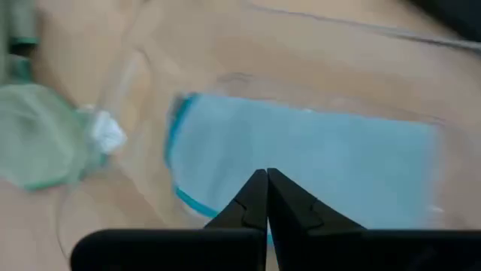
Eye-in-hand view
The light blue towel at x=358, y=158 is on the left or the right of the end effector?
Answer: right
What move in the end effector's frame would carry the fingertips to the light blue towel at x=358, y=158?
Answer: right 7.9 cm; down 2.5 cm; forward 7.3 cm
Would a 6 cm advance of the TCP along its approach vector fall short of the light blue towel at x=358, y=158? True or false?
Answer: true
